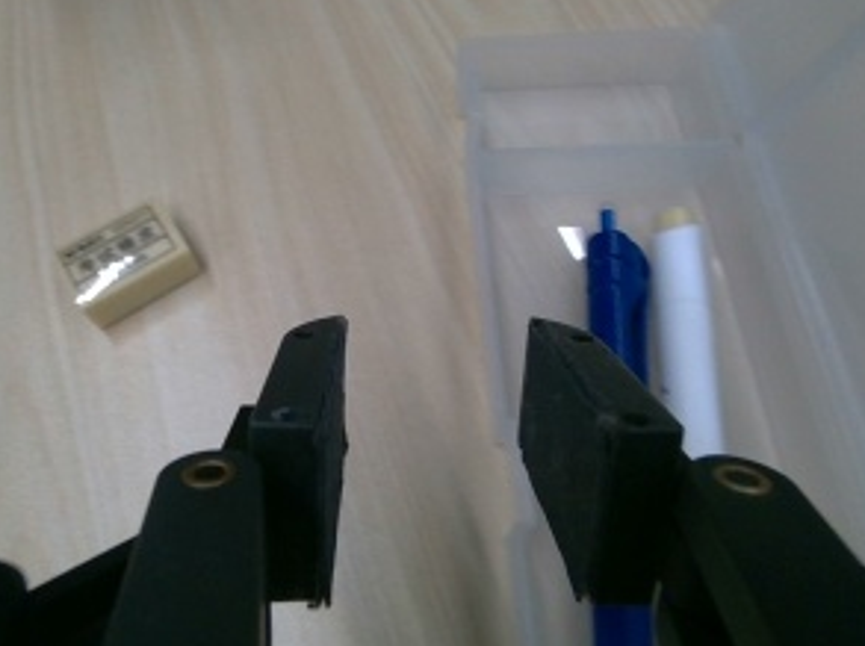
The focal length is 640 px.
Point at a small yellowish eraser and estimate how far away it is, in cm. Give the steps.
Location: (131, 261)
Edges: (77, 292), (179, 233)
Span in pixels = √((179 - 77)² + (292 - 233)²) = 118 px
Physical span ≈ 3.0 cm
Depth = focal length · physical span / span in pixels = 640 · 3.0 / 118 = 16.3 cm
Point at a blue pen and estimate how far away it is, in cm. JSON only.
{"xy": [618, 266], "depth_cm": 16.5}
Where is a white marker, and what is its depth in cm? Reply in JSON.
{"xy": [683, 296], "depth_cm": 16.0}
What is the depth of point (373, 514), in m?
0.15
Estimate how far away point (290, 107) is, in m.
0.21
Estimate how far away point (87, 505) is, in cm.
15.6
